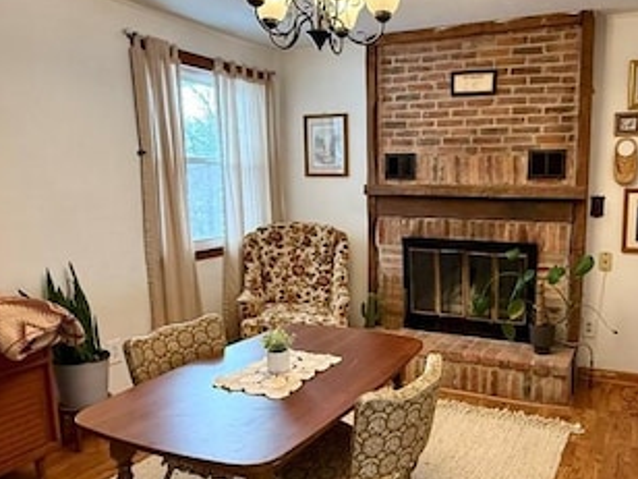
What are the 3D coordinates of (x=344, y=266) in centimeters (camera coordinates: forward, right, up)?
(398, 23, -21)

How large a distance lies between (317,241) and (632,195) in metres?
2.31

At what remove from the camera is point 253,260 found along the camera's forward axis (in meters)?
4.22

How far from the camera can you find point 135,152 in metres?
3.63

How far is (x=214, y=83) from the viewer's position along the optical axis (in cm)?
413

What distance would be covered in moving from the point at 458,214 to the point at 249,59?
2084mm

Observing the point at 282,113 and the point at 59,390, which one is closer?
the point at 59,390

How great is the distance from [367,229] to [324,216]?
0.46 m

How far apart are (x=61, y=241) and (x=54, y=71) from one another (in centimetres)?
92

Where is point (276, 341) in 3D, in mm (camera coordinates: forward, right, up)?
(1962, -132, -374)

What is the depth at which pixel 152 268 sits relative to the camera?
374 centimetres

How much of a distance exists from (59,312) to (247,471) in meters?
1.68

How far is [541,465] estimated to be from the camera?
94.8 inches

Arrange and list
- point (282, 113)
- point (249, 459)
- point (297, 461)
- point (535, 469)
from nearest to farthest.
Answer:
point (249, 459) < point (297, 461) < point (535, 469) < point (282, 113)

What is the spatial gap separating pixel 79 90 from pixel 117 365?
1.64 meters

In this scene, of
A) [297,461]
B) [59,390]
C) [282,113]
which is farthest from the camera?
[282,113]

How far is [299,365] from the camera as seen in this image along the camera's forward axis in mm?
2028

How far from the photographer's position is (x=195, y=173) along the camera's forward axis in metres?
4.09

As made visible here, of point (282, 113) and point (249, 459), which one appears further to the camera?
point (282, 113)

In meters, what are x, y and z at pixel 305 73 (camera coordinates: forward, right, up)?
(4.51, -0.05, 1.35)

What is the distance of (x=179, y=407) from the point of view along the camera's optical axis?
69.1 inches

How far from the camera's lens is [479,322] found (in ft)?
12.1
